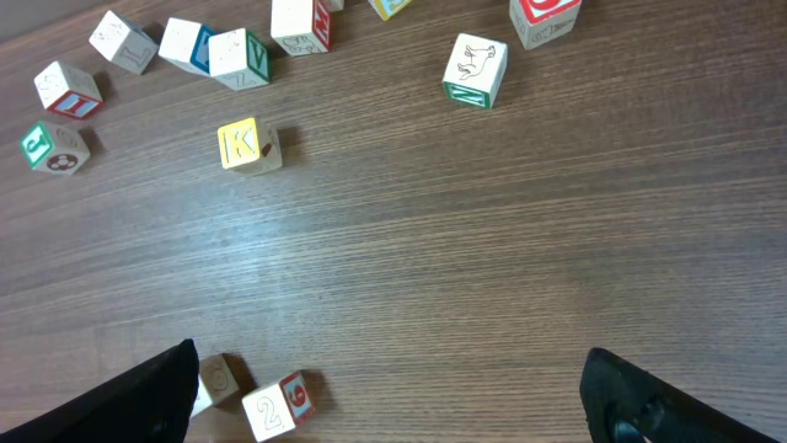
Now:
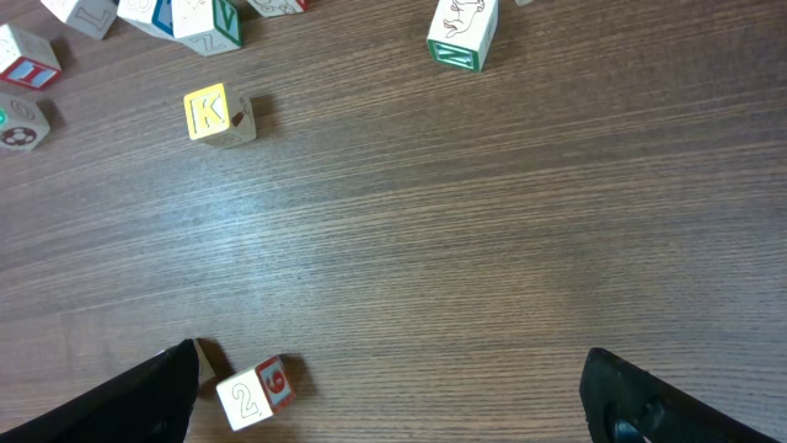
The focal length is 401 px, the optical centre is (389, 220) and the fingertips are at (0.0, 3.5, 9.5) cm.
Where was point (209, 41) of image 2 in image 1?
[241, 78]
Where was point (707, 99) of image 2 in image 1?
[701, 137]
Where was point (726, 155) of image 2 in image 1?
[719, 189]
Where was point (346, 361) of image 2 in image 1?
[363, 377]
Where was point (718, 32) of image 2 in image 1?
[710, 77]
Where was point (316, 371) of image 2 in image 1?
[335, 387]
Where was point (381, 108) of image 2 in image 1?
[399, 141]
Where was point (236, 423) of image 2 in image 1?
[260, 435]
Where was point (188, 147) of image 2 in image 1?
[218, 173]
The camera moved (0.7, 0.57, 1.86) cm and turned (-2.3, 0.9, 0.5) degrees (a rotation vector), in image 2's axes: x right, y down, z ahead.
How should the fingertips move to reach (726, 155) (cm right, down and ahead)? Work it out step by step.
Same point in image 1: (719, 189)
Lens distortion: small
With the camera's turn undone = (719, 189) rotated by (2.3, -0.9, -0.5) degrees = (710, 170)
Parallax in x = 710 - 726 = -16 px
Pixels from centre = 710 - 389 = 321 px
Depth = (focal length * move right - pixels from centre * move ahead) / parallax = (401 * 0.7 - 321 * 1.86) / (-16) = (280.7 - 597.06) / (-16) = -316.36 / (-16) = 19.8 cm
Right of the camera ≈ 16.9 cm
Down from the camera ≈ -3.2 cm
From the fingertips = (right, down, depth) - fingertips = (16.9, -3.2, 19.8) - (0.0, 3.5, 9.5) = (16.9, -6.7, 10.3) cm
Between the fingers? no
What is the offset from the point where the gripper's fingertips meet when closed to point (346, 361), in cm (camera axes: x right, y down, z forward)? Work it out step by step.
Same point in image 1: (363, 377)
Lens distortion: small, but the parallax is too slight for a reliable depth
Estimated depth ≈ 25.1 cm
Right of the camera = (x - centre x) * depth / focal length = (346 - 389) * 25.1 / 401 = -2.7 cm
Down from the camera = (y - centre y) * depth / focal length = (361 - 220) * 25.1 / 401 = 8.8 cm
From the fingertips = (right, down, depth) - fingertips = (-2.7, 8.8, 25.1) - (0.0, 3.5, 9.5) = (-2.7, 5.3, 15.6) cm
Between the fingers? no
